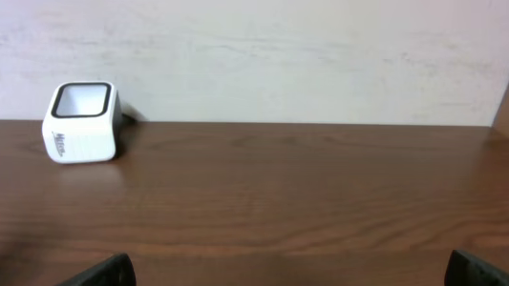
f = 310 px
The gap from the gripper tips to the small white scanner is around 0.438m.
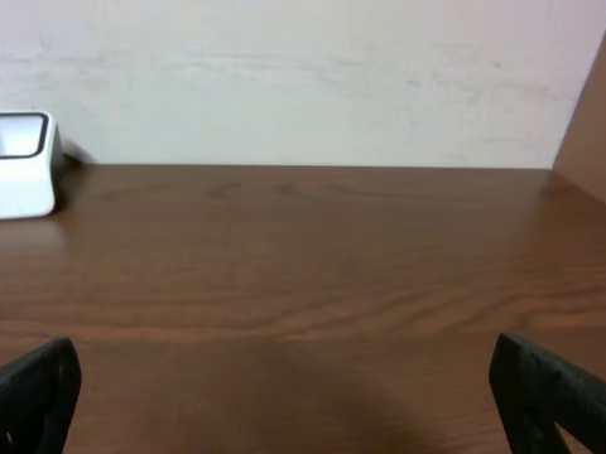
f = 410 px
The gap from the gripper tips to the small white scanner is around 0.442m.
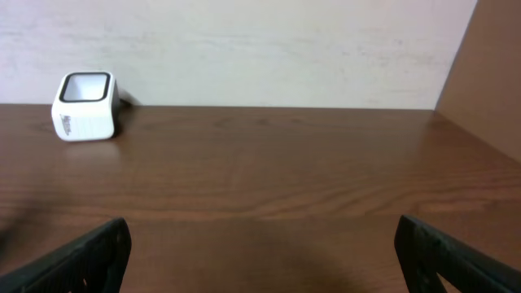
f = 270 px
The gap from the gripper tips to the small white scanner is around 0.439m.
